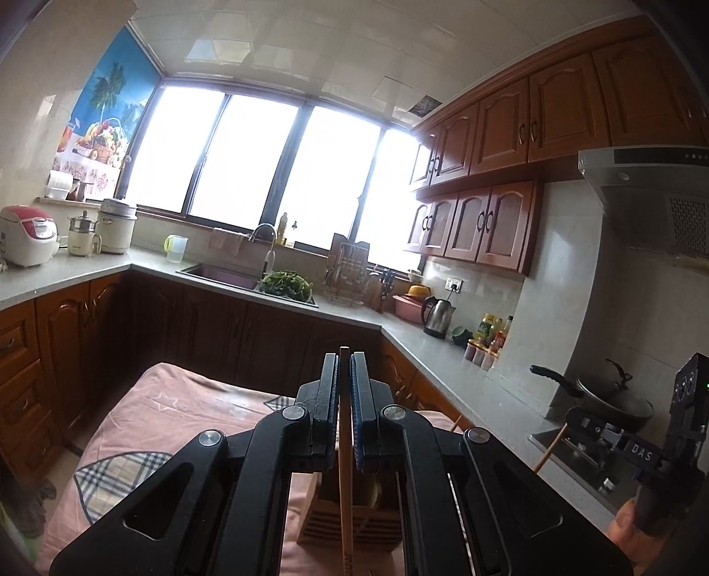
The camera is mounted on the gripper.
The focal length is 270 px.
depth from camera for pixel 230,233
Answer in a sentence.

Seen from the camera, pixel 230,233 lies at a depth of 1.74 m.

In this picture, how far from the camera is pixel 228,194? Tell me briefly.

The camera is separated from pixel 228,194 by 1.91 m.

Quick one: depth of pixel 369,265? Tell me briefly.

The camera sees pixel 369,265 at a depth of 2.18 m.

Pixel 281,106 or pixel 363,425, farther from camera? Answer in a sentence.

In terms of distance to the camera, between pixel 281,106 and pixel 363,425 the larger belongs to pixel 281,106.

